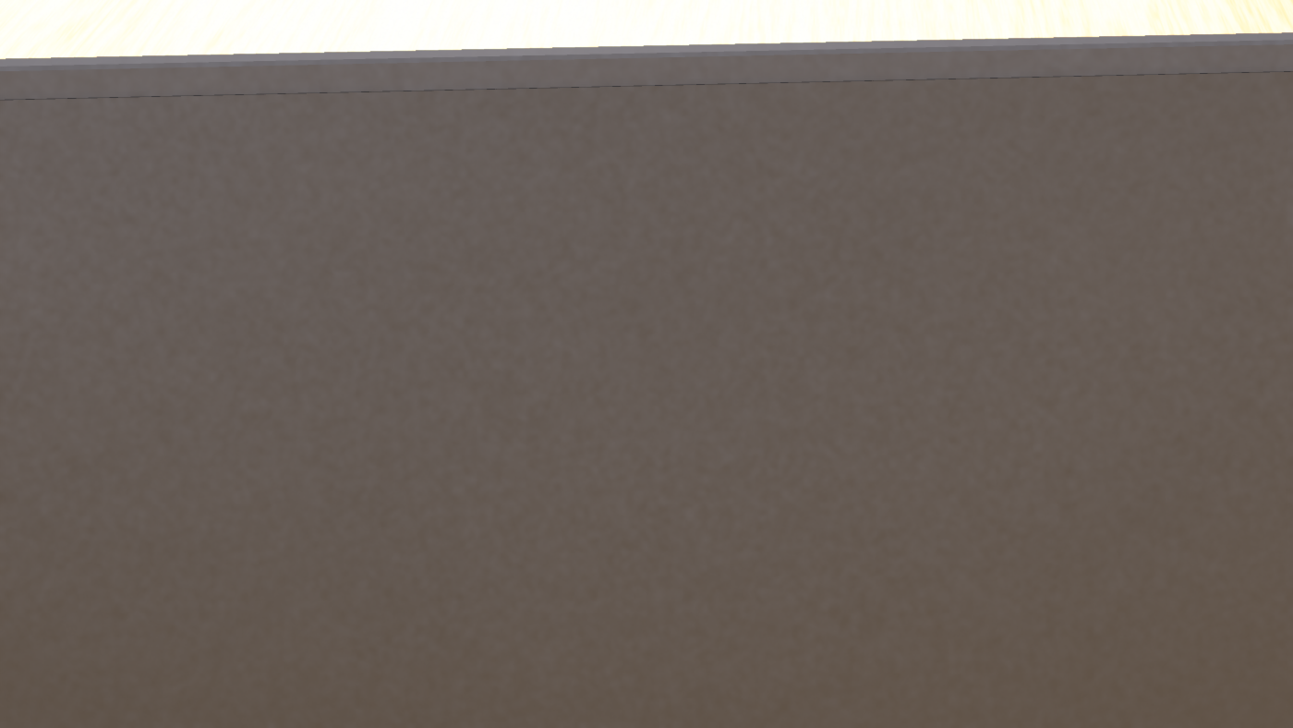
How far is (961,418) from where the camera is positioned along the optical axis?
72.6cm

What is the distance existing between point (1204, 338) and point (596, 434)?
18.3 centimetres

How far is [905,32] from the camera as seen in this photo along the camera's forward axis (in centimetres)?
210.5

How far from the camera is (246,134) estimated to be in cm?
66.0

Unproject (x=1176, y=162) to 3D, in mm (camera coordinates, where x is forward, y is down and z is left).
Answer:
(695, -58, -151)

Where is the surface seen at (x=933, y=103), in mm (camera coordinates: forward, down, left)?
(678, -73, -80)

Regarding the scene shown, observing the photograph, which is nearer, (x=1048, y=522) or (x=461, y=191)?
(x=461, y=191)

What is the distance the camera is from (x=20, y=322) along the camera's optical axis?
26.70 inches

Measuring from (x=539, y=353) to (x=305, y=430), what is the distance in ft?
0.236

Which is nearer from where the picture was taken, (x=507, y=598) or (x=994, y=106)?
(x=994, y=106)

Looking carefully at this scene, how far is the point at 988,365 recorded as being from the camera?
28.30 inches

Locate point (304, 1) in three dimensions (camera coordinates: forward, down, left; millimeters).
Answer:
(2148, -320, 302)

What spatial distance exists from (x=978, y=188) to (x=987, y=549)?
12.2 centimetres

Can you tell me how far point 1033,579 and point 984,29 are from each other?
141.9 centimetres

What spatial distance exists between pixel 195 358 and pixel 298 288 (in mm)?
37

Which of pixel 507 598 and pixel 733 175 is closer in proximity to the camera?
pixel 733 175

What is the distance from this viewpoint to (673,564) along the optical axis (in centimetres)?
73.9

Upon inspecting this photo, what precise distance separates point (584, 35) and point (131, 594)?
1.409 metres

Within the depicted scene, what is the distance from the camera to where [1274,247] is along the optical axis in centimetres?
71.1

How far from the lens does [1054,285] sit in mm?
709

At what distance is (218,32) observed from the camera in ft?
6.800
